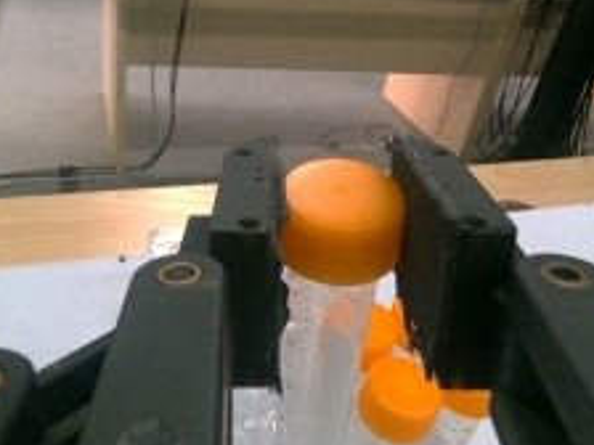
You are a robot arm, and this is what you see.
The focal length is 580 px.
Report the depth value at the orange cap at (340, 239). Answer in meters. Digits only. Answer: 0.10
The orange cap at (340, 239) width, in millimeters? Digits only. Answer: 19
